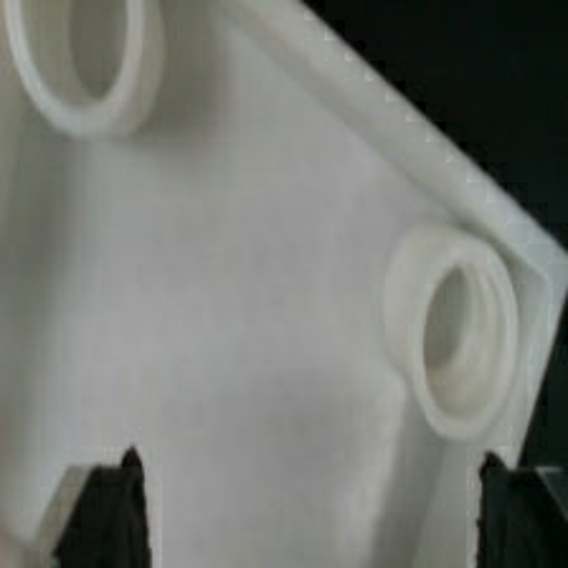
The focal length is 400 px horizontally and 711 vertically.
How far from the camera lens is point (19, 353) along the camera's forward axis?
0.137m

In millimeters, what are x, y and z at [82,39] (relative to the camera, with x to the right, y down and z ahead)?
(-66, -43, 129)

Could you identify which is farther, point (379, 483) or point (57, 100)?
point (379, 483)

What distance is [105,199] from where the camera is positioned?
0.442ft

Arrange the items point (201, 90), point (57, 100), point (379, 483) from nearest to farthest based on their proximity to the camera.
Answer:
point (57, 100) < point (201, 90) < point (379, 483)

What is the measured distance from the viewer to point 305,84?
0.138m

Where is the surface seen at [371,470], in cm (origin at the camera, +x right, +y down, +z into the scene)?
(3.2, 4.1, 15.5)

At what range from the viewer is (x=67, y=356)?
13.9 centimetres

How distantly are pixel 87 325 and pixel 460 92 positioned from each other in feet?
0.453

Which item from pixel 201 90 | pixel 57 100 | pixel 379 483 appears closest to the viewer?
pixel 57 100

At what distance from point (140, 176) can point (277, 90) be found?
0.049 metres

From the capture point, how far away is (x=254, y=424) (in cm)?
14.8

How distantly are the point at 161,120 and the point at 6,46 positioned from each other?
49 millimetres

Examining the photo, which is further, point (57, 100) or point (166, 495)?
point (166, 495)

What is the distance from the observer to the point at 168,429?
0.476ft

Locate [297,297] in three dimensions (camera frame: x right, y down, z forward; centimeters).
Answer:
(0.4, 0.4, 14.5)

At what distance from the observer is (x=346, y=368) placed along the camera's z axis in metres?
0.150

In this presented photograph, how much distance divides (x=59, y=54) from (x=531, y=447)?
0.617ft

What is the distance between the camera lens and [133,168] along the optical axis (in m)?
0.135

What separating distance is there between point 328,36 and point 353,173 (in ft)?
0.091

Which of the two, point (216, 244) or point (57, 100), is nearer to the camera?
point (57, 100)

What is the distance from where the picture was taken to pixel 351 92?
0.136 m

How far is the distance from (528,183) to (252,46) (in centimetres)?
10.5
